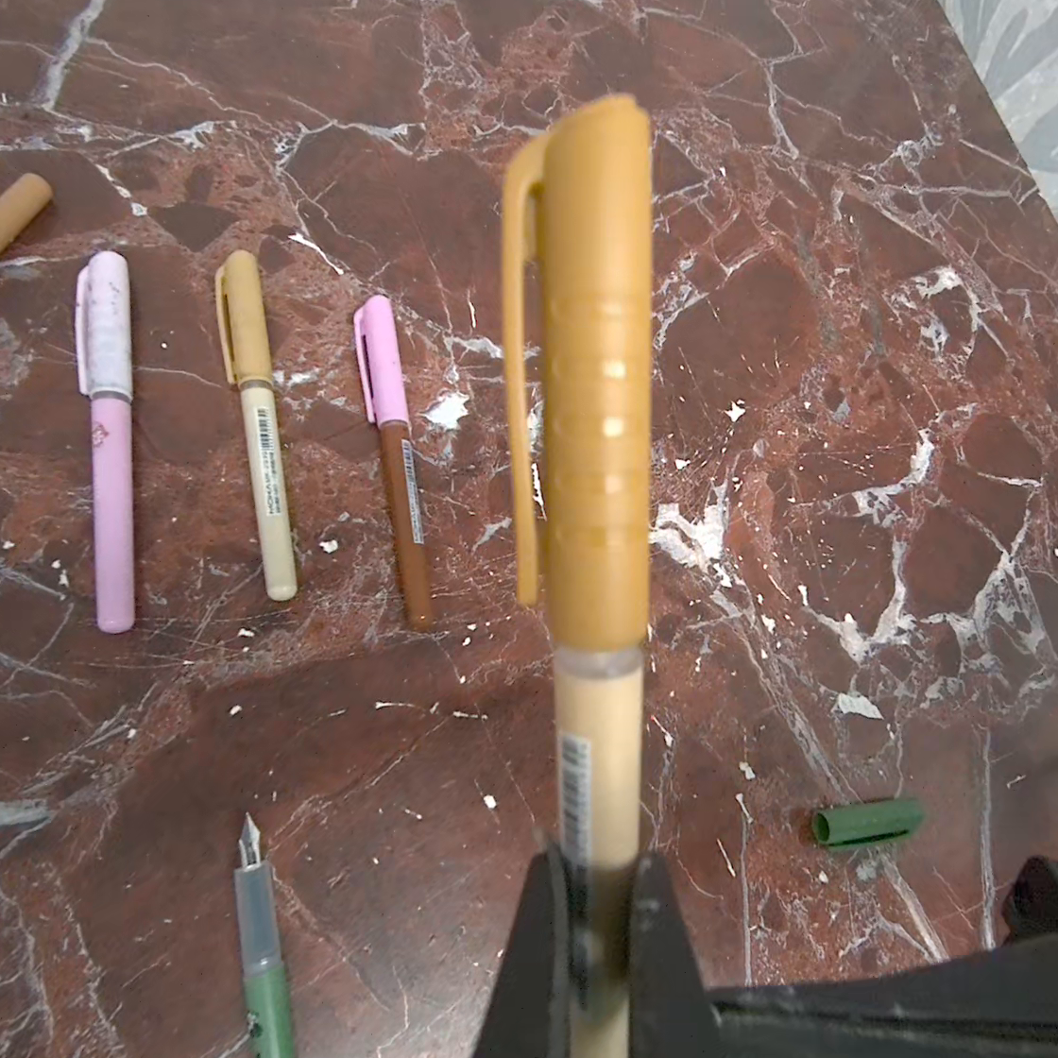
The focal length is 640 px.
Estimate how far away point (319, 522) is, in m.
0.26
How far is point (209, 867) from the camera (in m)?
0.21
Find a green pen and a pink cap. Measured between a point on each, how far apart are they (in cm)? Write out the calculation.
Green pen: pixel (263, 966), depth ~ 20.1 cm
Pink cap: pixel (376, 336), depth ~ 27.8 cm
Difference across the image ~ 20.8 cm
Depth difference = 27.8 - 20.1 = 7.7 cm
Total distance = sqrt(difference across the image**2 + depth difference**2) = sqrt(20.8**2 + 7.7**2) = 22.2 cm
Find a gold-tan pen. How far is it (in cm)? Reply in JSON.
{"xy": [578, 179], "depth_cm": 6.0}
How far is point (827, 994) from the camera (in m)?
0.12
